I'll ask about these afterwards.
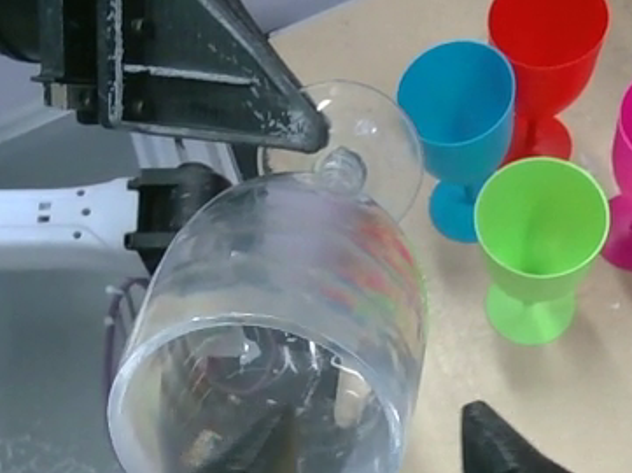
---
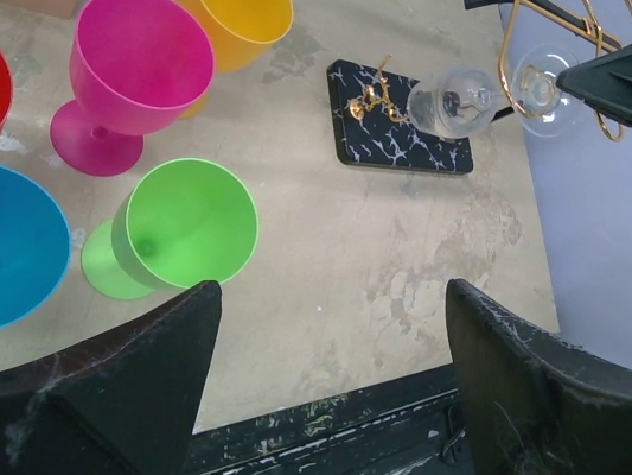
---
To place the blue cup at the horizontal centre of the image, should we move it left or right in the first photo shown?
left

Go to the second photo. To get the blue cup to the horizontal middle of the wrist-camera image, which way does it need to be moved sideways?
right

